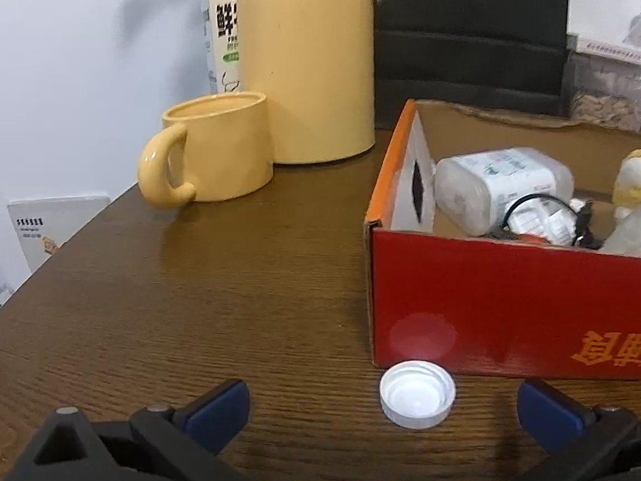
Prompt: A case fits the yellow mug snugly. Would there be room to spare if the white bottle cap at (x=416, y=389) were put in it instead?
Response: yes

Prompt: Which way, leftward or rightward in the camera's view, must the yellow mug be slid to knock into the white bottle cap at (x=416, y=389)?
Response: rightward

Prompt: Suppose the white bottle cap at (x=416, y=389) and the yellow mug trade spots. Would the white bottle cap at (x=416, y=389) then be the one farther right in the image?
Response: no

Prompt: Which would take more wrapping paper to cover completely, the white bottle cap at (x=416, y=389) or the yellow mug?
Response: the yellow mug

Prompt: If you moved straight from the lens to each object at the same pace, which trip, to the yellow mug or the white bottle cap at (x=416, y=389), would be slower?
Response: the yellow mug

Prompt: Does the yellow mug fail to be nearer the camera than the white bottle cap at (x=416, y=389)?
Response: yes

